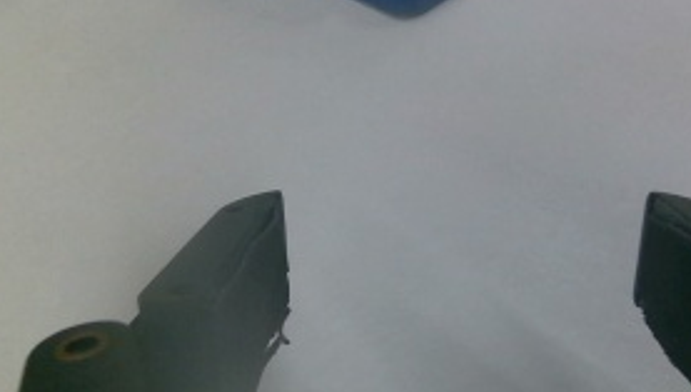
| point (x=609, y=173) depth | 155mm. |
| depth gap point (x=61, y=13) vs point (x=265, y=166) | 75mm. |
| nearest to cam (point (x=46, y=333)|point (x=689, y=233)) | Point (x=689, y=233). |
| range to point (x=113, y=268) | 161mm. |
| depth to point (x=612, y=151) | 160mm. |
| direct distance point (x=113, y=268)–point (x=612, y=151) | 152mm. |
